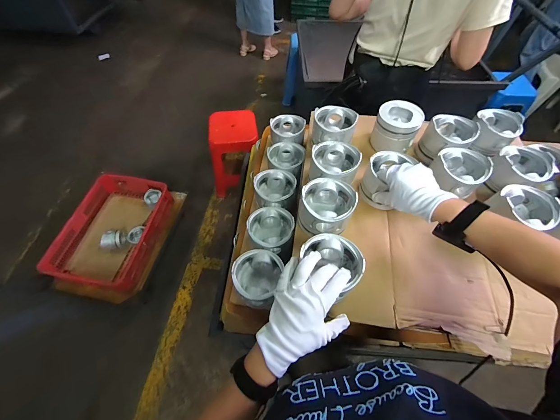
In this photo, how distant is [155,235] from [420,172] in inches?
54.47

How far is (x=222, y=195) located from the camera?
5.842 feet

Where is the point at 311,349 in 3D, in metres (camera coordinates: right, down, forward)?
(0.045, 0.200, 0.373)

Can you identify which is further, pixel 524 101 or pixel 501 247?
pixel 524 101

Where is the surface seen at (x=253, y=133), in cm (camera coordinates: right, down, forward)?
(-15.3, -44.3, 150.6)

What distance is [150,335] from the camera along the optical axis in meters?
1.487

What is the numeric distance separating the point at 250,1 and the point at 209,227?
2020mm

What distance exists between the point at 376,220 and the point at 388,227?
0.029m

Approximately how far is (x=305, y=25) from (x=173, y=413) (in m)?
2.384

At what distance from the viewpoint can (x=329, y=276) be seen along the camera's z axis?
414 mm

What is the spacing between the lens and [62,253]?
53.02 inches

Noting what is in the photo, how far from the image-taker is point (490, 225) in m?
0.366

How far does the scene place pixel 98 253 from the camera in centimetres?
160.3

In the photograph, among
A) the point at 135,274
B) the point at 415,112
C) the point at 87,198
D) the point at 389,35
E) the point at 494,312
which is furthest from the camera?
the point at 87,198

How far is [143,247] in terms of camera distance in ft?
4.462

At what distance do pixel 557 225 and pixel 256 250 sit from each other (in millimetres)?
570

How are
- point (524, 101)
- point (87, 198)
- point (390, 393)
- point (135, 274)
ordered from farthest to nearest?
point (524, 101) > point (87, 198) > point (135, 274) > point (390, 393)

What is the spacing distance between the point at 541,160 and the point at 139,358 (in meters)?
1.884

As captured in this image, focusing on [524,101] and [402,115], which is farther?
[524,101]

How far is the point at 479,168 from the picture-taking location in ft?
1.851

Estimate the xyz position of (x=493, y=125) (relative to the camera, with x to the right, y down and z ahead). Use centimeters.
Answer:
(54.6, -21.6, 66.7)

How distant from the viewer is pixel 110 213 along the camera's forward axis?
1585 millimetres

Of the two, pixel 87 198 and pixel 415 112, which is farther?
pixel 87 198
